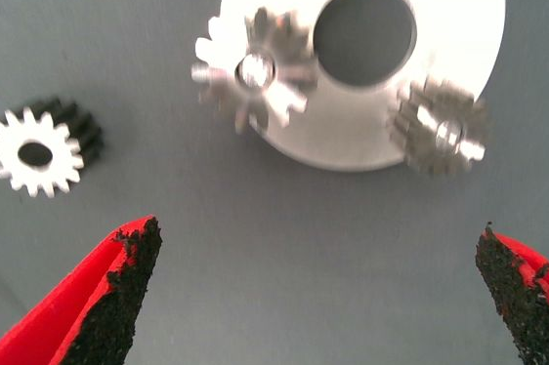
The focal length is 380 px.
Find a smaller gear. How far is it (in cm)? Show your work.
Position in the image: (41, 142)
Edges: (31, 104), (58, 188)
Size in the image = sqrt((58 - 31)^2 + (188 - 104)^2) = 88 px
True size ≈ 3.9 cm
Depth = focal length * true size / size in the image = 380 * 3.9 / 88 = 16.8 cm
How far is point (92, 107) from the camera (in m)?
0.19
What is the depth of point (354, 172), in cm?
21.4
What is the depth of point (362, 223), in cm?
23.0
